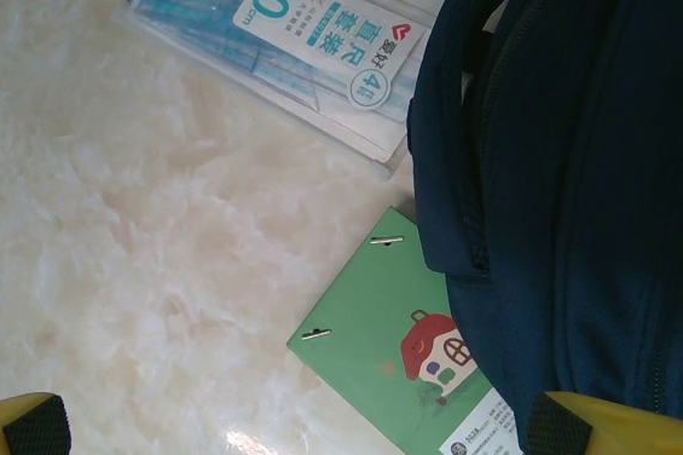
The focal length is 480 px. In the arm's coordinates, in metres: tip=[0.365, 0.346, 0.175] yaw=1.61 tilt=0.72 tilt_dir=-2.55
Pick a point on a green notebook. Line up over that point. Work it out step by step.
Green notebook: at (417, 391)
Spot straight below the gripper: (425, 353)
Error right in the picture ≈ -0.005 m
Error up in the picture ≈ -0.018 m
Picture right, in the arm's axes = (cos(yaw), sin(yaw)) = (cos(1.61), sin(1.61)) = (-0.039, 0.999)
Picture up, in the arm's axes = (-sin(yaw), cos(yaw)) = (-0.999, -0.039)
Move = error right * picture right + error up * picture up = -0.005 * (-0.039, 0.999) + (-0.018) * (-0.999, -0.039) = (0.018, -0.004) m
Goal = tip + move = (0.365, 0.346) + (0.018, -0.004) = (0.383, 0.342) m
Length of the move = sqrt(0.018^2 + (-0.004)^2) = 0.018 m
Lined up to begin with (within 0.02 m)? 0.018 < 0.02, so yes
